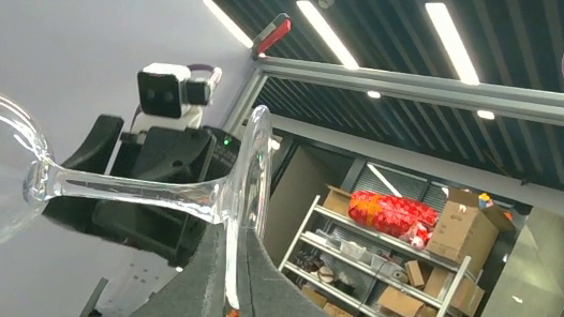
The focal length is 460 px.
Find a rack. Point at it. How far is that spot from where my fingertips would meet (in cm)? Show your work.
Where the fingertips would meet: at (235, 234), depth ≈ 14.9 cm
Rack: at (305, 238), depth ≈ 518.3 cm
Forward = object depth − fingertip depth = 518.3 − 14.9 = 503.4 cm
Right of the fingertips ≈ 70.3 cm
Down from the fingertips ≈ 67.9 cm
Total distance = √(forward² + right² + down²) = √(503.4² + 70.3² + 67.9²) = 512.8 cm
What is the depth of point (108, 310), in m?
0.716
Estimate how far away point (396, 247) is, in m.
4.408
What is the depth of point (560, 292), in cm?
472.7
